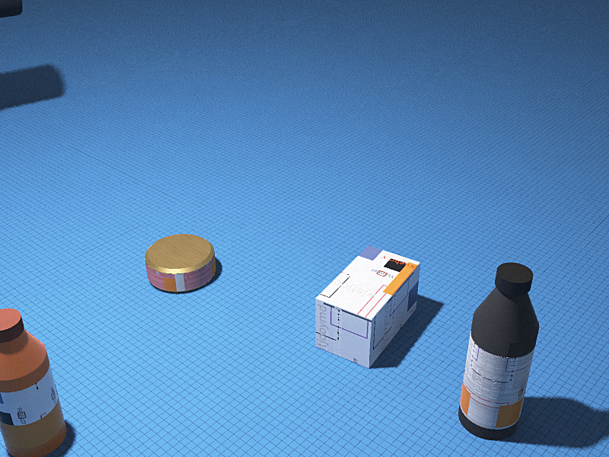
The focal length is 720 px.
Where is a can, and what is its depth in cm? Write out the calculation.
Location: (180, 263)
Edges: (146, 266), (215, 260)
Apparent span = sqrt((215 - 146)**2 + (266 - 260)**2) = 69 px
True span ~ 8.2 cm
Distance = focal length * true span / apparent span = 720 * 8.2 / 69 = 85.6 cm
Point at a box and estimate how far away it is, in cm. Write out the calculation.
Location: (366, 305)
Edges: (328, 351), (402, 257)
Apparent span = sqrt((402 - 328)**2 + (351 - 257)**2) = 120 px
True span ~ 13.6 cm
Distance = focal length * true span / apparent span = 720 * 13.6 / 120 = 81.6 cm
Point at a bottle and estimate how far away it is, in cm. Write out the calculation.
Location: (499, 356)
Edges: (469, 344), (532, 357)
Apparent span = sqrt((532 - 469)**2 + (357 - 344)**2) = 64 px
True span ~ 5.5 cm
Distance = focal length * true span / apparent span = 720 * 5.5 / 64 = 61.9 cm
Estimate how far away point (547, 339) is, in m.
0.800
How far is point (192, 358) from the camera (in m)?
0.776
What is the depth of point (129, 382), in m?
0.746
